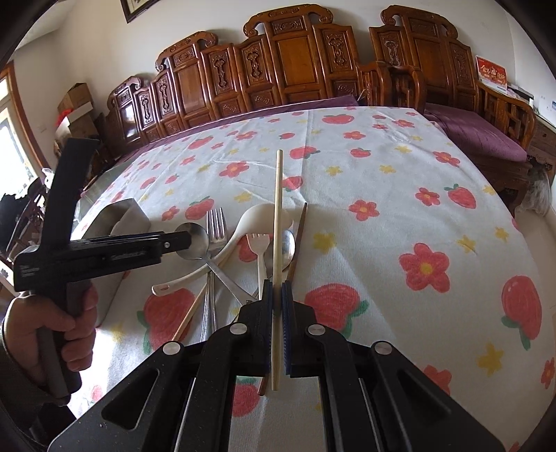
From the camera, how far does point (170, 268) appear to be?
0.237 meters

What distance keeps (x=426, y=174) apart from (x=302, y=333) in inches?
11.73

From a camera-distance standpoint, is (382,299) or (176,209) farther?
(176,209)

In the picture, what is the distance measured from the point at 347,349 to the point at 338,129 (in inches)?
17.27

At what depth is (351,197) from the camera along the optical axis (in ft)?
0.815

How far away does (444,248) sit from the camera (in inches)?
6.66

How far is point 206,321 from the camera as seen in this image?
0.180 meters

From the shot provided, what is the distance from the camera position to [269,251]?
0.211 meters

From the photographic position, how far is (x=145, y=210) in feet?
1.169

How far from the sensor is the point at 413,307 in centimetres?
14.4

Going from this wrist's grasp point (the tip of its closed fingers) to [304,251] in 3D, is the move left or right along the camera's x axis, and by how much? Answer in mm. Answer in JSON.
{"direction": "right", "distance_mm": 27}

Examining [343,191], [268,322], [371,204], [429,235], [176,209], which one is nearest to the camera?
[268,322]

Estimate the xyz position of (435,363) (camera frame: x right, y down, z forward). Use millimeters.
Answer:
(121, 98, 106)

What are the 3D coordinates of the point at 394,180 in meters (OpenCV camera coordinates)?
(0.160, -0.073, 0.253)

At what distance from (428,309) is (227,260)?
20.2 centimetres

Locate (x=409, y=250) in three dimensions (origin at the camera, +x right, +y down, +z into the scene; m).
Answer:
(0.130, 0.015, 0.180)

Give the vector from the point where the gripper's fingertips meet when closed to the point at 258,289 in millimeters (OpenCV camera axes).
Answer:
(-18, 14, 64)

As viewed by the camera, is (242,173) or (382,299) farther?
(242,173)

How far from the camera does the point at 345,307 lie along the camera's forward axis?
16.2 centimetres

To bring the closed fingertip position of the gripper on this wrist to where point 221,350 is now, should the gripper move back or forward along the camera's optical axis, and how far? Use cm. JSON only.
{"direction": "back", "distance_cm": 6.4}

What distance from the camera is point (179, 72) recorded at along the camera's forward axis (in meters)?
1.026

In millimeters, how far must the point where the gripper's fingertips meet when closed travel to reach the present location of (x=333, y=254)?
90

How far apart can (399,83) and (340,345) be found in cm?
95.1

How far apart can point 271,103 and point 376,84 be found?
659mm

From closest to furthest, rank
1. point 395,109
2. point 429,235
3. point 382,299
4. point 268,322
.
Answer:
1. point 268,322
2. point 382,299
3. point 429,235
4. point 395,109

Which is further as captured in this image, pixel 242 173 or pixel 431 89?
pixel 431 89

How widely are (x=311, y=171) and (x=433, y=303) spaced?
24.1 cm
